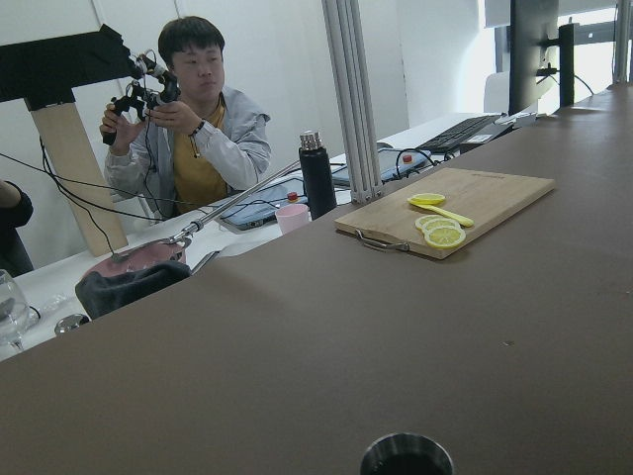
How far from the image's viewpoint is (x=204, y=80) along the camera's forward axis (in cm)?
145.6

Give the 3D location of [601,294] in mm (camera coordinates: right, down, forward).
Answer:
(325, 62, 524)

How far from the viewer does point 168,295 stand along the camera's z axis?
71.6 centimetres

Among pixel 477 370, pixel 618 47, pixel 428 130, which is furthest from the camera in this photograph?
pixel 428 130

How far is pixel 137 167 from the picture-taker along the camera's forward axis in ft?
4.62

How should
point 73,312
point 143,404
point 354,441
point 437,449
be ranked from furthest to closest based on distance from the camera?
point 73,312 → point 143,404 → point 354,441 → point 437,449

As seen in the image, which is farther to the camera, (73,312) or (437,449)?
(73,312)

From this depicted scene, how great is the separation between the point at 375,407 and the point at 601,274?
33.9 cm

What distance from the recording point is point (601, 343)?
452 mm

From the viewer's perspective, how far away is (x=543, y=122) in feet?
4.21

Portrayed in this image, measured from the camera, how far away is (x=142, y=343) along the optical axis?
1.972 ft

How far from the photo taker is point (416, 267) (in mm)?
655

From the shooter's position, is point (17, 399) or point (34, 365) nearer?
point (17, 399)

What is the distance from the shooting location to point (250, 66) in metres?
2.81

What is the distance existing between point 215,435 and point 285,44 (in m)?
2.88

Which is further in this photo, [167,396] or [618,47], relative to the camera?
[618,47]

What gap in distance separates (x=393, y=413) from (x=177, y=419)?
0.21m

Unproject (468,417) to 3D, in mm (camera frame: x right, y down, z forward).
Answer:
(131, 154, 399)

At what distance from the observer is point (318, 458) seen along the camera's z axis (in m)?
0.39

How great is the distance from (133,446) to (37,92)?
38.26 inches

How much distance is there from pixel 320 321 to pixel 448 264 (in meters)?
0.20

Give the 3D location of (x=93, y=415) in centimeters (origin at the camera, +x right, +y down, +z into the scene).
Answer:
(-23.9, 18.7, 49.0)

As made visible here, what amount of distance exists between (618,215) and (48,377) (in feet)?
2.71
